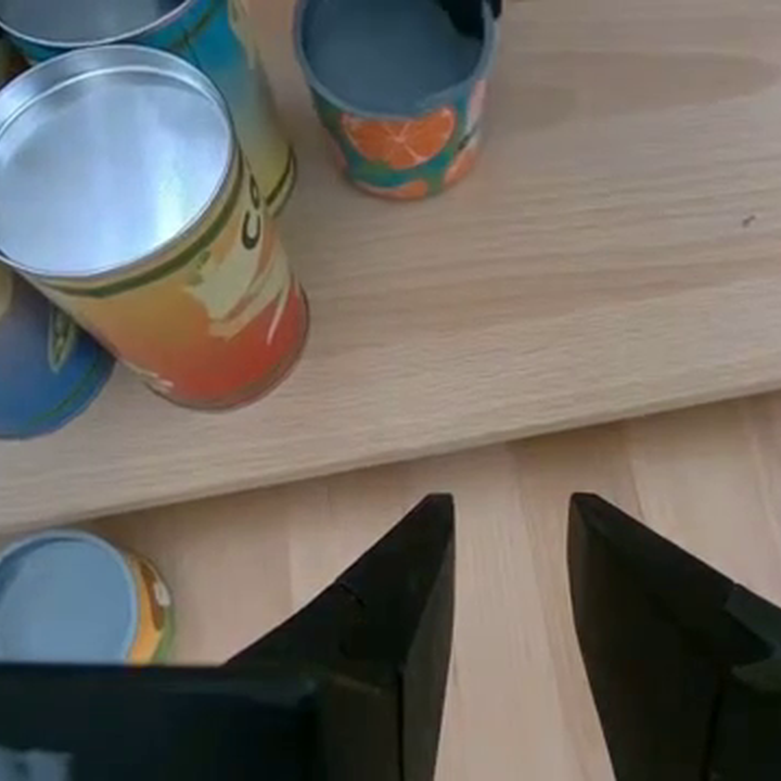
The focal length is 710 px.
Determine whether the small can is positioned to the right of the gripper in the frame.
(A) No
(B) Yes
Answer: (A) No
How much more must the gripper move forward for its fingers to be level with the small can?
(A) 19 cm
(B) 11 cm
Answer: (B) 11 cm
